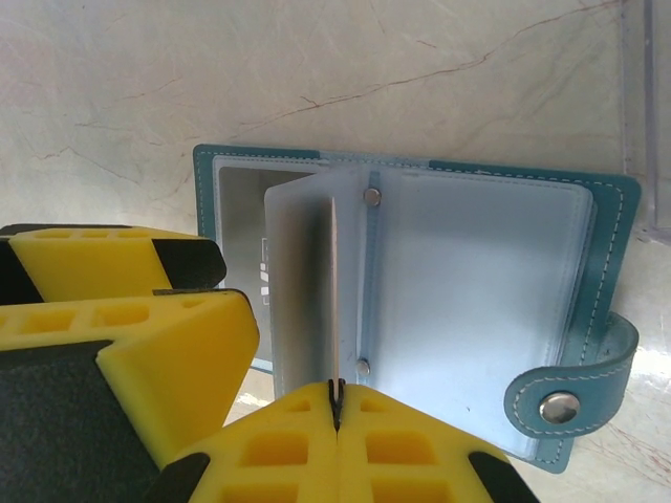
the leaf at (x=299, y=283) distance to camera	119 mm
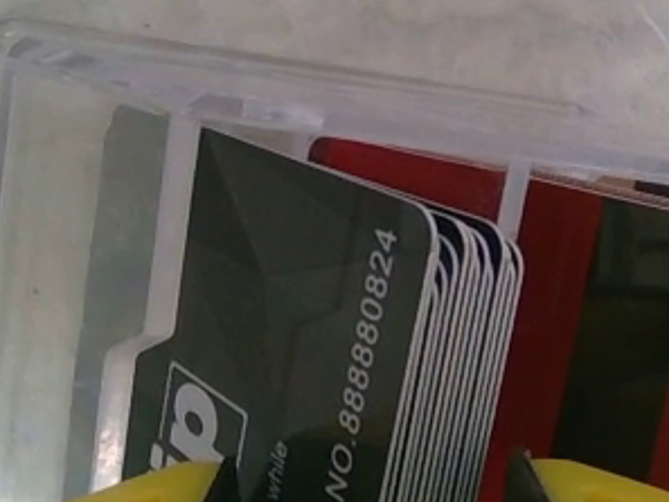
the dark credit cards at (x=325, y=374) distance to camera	84 mm
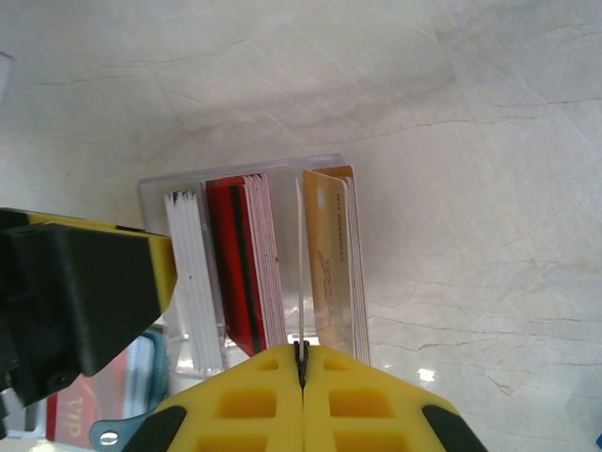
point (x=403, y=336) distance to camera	219 mm
